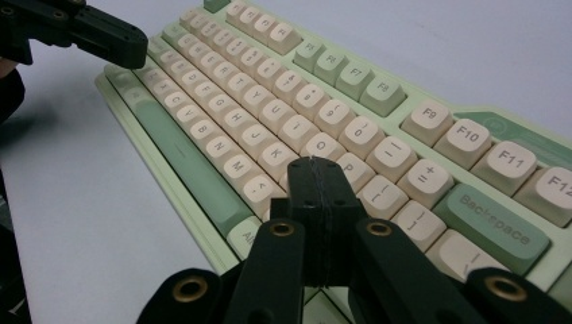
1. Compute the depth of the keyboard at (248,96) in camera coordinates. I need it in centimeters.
18.1 centimeters
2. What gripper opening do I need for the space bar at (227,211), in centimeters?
1.7 centimeters
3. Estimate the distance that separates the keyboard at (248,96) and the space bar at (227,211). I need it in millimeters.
75 millimeters
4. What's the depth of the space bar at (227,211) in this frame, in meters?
0.142 meters
